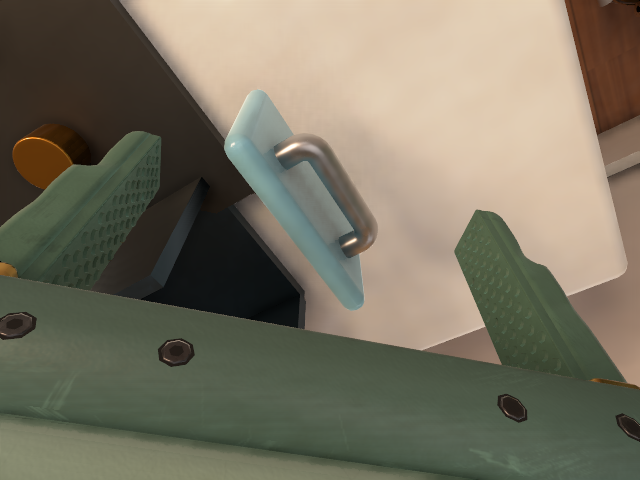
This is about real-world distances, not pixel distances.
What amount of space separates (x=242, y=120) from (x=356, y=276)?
0.077 meters

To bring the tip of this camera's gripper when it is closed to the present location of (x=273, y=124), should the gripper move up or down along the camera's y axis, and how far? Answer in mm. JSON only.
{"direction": "up", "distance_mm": 31}

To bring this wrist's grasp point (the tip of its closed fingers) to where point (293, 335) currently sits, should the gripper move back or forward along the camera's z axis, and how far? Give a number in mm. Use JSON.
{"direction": "back", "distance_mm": 86}

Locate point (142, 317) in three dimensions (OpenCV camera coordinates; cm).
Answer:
(-2.6, 1.1, 6.2)

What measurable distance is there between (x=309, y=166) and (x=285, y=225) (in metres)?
0.047

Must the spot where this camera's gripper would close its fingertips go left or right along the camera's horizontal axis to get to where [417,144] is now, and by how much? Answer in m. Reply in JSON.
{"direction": "right", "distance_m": 0.051}

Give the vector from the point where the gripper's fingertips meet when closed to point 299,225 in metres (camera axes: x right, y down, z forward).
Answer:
(-0.007, 0.010, 0.000)

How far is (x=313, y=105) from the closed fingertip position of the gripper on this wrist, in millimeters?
79

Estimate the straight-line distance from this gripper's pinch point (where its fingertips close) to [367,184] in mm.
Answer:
90

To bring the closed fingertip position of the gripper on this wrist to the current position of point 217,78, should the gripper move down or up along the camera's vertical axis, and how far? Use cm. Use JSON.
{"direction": "up", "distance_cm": 6.3}

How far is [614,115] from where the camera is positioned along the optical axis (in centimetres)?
97.0

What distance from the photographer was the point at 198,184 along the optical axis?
21.9cm

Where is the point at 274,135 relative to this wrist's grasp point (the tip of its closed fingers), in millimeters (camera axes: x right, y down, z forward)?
(-17, -25, 11)

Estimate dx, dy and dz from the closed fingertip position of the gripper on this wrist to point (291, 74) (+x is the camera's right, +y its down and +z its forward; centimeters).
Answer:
(-1.4, -6.4, 5.2)

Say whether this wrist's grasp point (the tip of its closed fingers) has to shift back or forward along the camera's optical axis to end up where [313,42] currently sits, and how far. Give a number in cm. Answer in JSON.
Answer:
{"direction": "forward", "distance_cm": 4.3}

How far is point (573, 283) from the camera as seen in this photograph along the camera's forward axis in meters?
0.277

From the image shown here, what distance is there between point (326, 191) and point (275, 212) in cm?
5.3

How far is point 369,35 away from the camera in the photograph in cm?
19.4

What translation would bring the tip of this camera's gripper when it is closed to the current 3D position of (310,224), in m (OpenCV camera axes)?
(-0.003, 0.009, 0.003)

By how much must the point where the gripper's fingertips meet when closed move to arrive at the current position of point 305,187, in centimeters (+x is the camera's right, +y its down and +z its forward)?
(-0.6, -0.6, 1.7)
